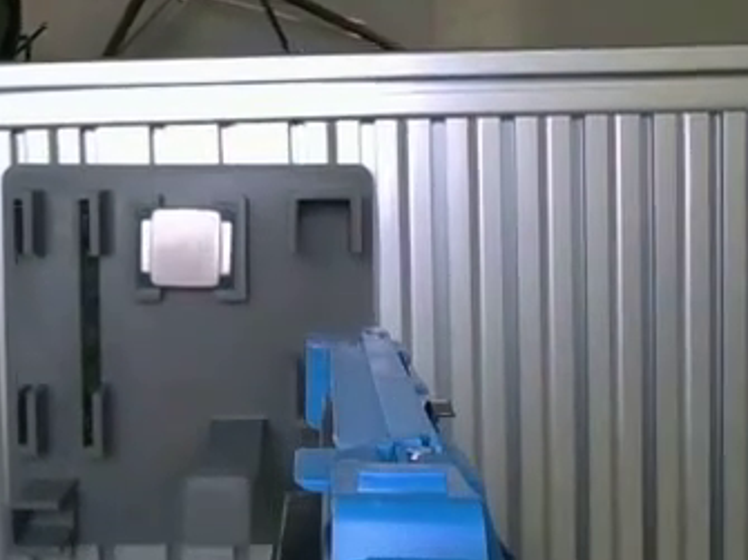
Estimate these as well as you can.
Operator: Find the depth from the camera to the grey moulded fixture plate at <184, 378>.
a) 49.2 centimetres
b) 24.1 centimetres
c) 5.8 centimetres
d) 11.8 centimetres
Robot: a)
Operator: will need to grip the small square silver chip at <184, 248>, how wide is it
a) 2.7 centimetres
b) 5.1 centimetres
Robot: b)
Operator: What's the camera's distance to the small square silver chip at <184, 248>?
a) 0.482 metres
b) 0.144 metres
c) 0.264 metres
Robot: a)
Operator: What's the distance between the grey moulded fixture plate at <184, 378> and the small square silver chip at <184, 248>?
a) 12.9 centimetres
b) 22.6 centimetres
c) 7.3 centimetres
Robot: c)
